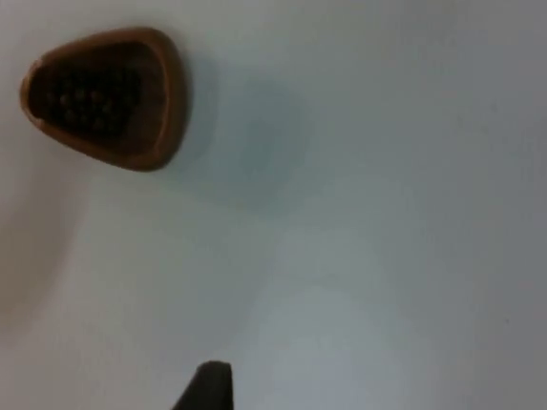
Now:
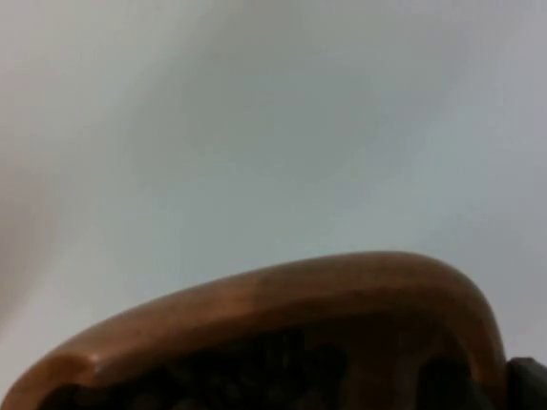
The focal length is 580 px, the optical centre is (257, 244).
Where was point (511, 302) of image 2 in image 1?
out of view
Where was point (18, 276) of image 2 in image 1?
[80, 200]
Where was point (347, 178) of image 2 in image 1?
[363, 19]
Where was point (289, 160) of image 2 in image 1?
[296, 20]
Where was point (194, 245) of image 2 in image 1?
[223, 133]
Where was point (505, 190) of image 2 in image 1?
out of view
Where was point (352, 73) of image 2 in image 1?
out of view
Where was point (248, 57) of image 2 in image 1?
out of view
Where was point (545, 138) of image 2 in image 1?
out of view
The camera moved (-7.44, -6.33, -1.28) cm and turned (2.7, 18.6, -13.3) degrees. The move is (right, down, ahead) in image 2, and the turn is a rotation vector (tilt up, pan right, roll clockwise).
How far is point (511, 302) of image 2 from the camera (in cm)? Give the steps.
Same point in image 1: out of view, so can't triangulate
Depth ≈ 36.0 cm
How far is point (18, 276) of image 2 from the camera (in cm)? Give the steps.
Same point in image 1: (80, 200)
Lens distortion: small
With the camera's turn undone = (80, 200) rotated by (-2.7, -18.6, 13.3) degrees = (-139, 152)
Disparity in x = -139 - 18 = -157 px
Pixels from centre = -139 - 257 = -396 px
Depth = (focal length · move right - pixels from centre · move ahead) / disparity = (580 · (-7.44) - (-396) · (-1.28)) / (-157) = (-4315.2 - 506.88) / (-157) = -4822.08 / (-157) = 30.7 cm
